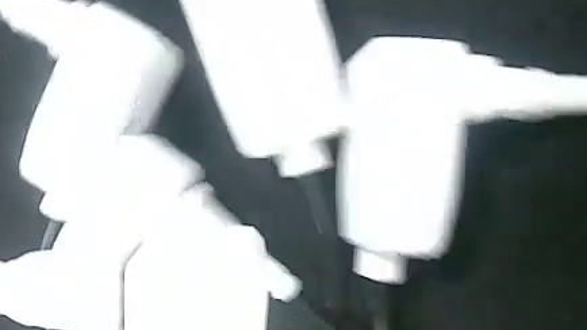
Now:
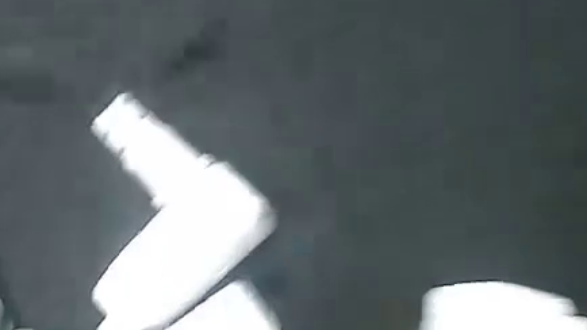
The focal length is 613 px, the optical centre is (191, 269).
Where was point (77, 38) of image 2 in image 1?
out of view
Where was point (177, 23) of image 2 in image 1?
out of view
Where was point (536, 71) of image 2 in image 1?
out of view
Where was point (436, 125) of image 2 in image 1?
out of view
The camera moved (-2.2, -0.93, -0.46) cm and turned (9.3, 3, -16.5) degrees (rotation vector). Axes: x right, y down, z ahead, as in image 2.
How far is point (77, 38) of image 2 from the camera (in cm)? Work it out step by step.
Match in image 1: out of view, so can't triangulate
Depth by eye: about 21.2 cm
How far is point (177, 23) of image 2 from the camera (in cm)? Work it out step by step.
Match in image 1: out of view, so can't triangulate
Depth by eye: about 20.6 cm
